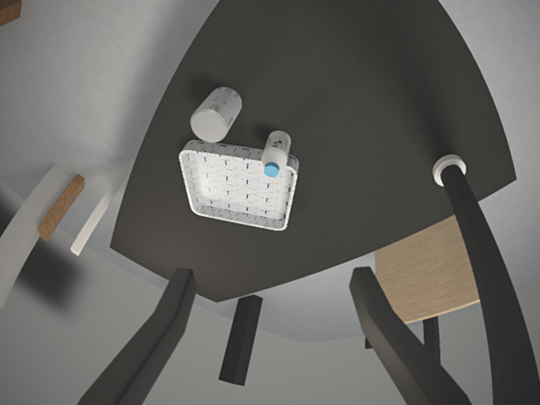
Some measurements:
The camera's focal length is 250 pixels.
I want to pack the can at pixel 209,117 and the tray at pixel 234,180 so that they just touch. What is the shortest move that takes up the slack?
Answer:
0.08 metres.
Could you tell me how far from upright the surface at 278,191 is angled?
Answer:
90°.
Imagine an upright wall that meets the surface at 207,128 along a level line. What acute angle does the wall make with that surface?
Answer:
90°.
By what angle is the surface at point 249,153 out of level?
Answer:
90°.
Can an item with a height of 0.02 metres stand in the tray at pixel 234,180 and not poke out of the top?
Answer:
Yes.
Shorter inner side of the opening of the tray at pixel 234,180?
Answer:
0.24 metres.
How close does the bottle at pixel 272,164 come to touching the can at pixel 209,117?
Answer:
0.09 metres.
